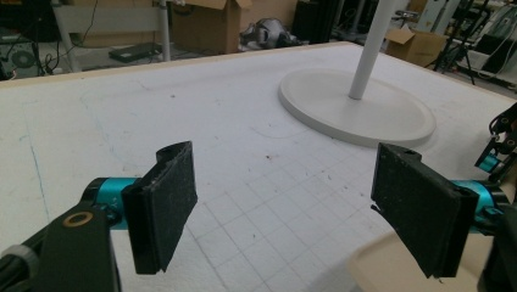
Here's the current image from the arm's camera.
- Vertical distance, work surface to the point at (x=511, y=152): 0.039 m
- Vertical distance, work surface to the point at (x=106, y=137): 0.000 m
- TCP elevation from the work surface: 0.085 m
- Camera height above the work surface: 0.157 m
